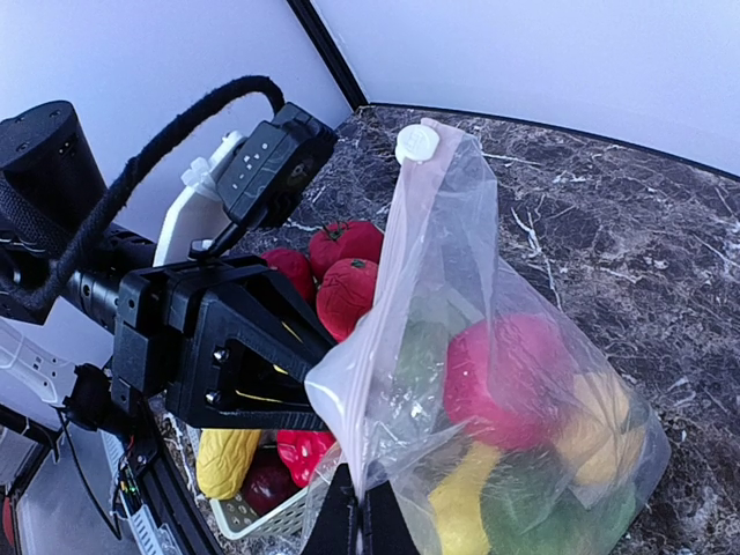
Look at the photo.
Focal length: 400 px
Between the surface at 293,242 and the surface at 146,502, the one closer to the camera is the surface at 146,502.
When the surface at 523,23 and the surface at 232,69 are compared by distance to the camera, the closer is the surface at 523,23.
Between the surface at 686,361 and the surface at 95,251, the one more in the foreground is the surface at 95,251.
